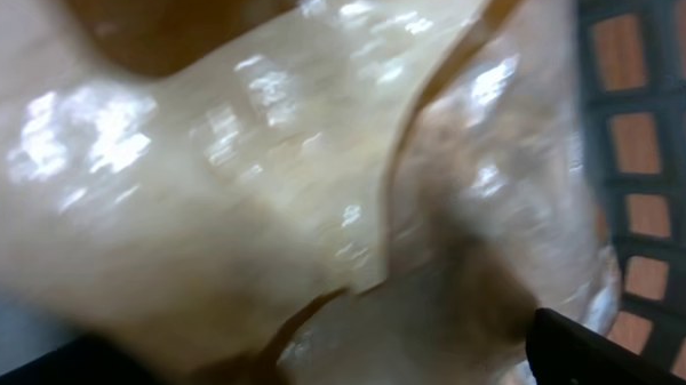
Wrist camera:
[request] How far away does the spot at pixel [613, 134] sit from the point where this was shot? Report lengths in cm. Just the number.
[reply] 13.9
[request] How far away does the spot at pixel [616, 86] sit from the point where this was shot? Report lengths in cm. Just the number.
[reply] 13.0
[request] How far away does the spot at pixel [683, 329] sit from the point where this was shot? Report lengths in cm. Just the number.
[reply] 13.7
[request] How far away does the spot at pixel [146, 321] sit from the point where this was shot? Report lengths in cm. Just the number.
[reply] 8.4
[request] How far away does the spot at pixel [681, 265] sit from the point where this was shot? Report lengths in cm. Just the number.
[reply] 14.0
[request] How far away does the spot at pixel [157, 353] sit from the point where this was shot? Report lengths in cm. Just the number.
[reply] 8.7
